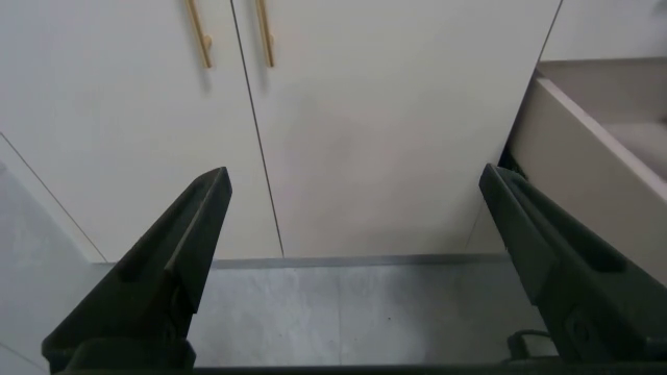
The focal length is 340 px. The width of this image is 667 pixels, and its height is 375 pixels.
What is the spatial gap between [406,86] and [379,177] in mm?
174

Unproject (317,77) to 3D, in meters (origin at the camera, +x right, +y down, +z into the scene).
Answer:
(-0.023, -0.158, 0.473)

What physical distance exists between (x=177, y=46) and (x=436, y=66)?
0.35 metres

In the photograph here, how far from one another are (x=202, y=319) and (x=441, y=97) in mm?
687

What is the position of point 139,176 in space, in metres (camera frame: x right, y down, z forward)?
(-0.338, -0.023, 0.581)

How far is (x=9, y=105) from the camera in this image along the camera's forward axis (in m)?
0.48

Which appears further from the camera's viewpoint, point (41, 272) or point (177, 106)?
point (41, 272)

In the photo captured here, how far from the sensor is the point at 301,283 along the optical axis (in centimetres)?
84.2

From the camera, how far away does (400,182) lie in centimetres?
61.3

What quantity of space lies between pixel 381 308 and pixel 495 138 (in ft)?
1.50

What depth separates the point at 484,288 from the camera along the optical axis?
2.662ft

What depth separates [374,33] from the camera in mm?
435

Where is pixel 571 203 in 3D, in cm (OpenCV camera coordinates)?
(31.5, 1.8, 44.1)

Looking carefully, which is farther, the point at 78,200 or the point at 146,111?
the point at 78,200

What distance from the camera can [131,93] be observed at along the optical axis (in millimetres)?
477

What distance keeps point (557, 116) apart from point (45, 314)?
3.031 ft

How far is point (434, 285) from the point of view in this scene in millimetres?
824

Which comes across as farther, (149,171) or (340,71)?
(149,171)

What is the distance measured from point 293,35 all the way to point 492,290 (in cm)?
72.5

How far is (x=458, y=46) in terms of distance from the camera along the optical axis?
0.45 m

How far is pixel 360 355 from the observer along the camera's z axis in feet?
2.31
